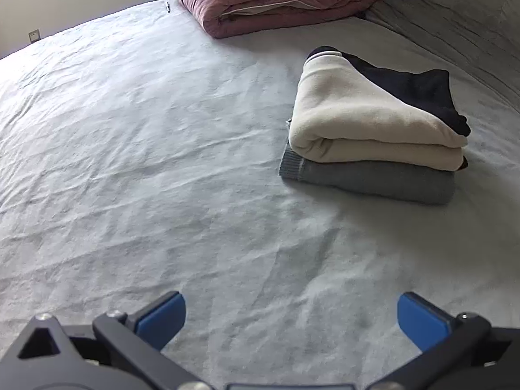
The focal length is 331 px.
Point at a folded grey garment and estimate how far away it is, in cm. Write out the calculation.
Location: (374, 179)
Edges: (364, 194), (370, 160)
Span in pixels = sqrt((370 - 364)^2 + (194 - 160)^2) = 35 px
True span ≈ 3.9 cm
Distance = focal length * true span / span in pixels = 331 * 3.9 / 35 = 36.9 cm
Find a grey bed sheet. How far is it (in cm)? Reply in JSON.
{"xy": [140, 179], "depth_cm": 38.2}
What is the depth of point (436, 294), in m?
0.286
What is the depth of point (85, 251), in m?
0.311
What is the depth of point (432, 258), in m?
0.312
